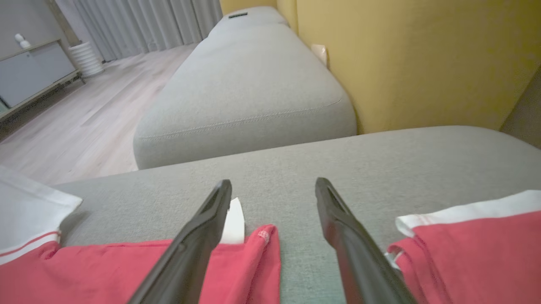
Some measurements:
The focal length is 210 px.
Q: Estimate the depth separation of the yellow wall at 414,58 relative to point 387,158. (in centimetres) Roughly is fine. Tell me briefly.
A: Along the optical axis, the yellow wall at 414,58 is offset behind point 387,158 by 8cm.
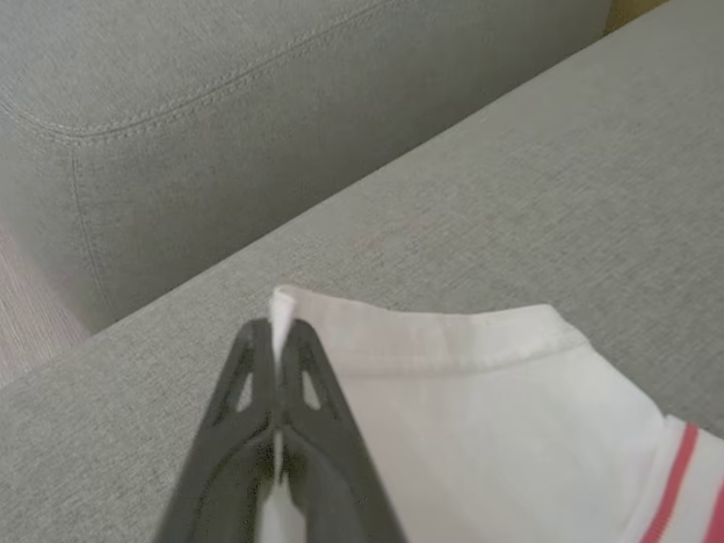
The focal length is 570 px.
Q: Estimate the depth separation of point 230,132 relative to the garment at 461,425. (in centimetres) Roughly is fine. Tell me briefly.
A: Along the optical axis, point 230,132 is offset behind the garment at 461,425 by 19cm.
